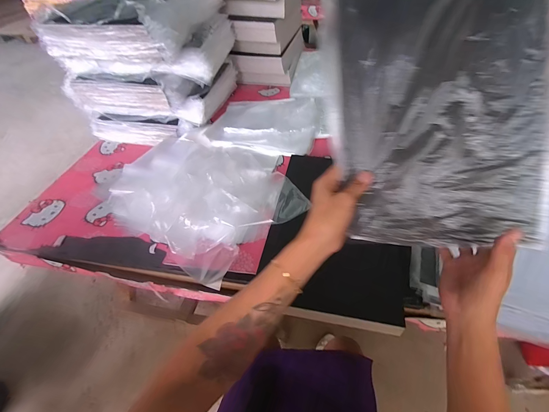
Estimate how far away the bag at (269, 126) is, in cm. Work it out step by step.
Endpoints: (204, 132), (319, 126)
Actual size ≈ 36.1 cm
Size in the image = √((319 − 204)² + (132 − 126)²) = 115 px
Focal length ≈ 270 px
Distance from the camera = focal length × actual size ÷ size in the image = 270 × 36.1 ÷ 115 = 84.8 cm
